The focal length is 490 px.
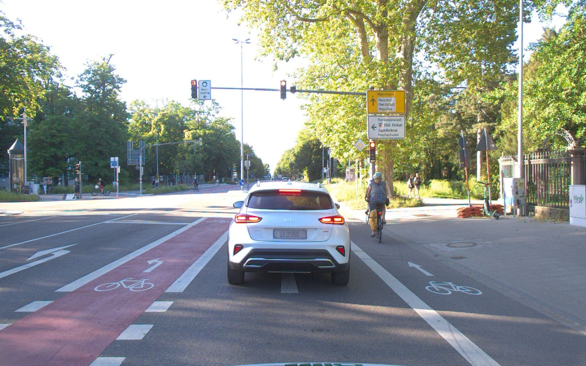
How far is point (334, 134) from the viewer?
1016 inches

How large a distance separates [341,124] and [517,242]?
14.9m

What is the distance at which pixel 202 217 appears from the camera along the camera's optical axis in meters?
19.7

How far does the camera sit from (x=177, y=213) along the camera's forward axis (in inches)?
848

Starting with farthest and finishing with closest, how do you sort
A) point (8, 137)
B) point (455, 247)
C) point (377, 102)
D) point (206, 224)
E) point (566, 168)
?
1. point (8, 137)
2. point (377, 102)
3. point (206, 224)
4. point (566, 168)
5. point (455, 247)

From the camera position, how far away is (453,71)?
73.2ft

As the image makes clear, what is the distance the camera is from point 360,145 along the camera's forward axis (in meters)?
23.1

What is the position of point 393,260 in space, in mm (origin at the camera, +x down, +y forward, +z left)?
(1519, 9828, -1901)

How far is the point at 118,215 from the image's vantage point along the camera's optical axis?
66.7 ft

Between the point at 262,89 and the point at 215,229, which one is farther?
the point at 262,89

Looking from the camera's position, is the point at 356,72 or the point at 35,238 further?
the point at 356,72

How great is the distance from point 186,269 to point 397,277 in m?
3.53

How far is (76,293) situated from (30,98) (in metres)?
20.3

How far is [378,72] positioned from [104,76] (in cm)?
4676

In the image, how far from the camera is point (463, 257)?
1009 cm

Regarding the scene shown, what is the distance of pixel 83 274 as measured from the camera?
800cm

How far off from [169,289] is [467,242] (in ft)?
25.2

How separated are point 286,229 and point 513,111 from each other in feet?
50.6

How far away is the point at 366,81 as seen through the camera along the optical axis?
23.8 metres

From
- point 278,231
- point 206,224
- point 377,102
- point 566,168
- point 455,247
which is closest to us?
point 278,231

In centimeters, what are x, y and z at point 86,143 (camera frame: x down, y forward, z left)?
(-440, 6286, 2697)

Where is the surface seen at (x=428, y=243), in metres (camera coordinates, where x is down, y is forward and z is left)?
(1.51, 12.32, -3.25)

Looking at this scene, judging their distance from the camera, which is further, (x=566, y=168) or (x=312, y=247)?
(x=566, y=168)
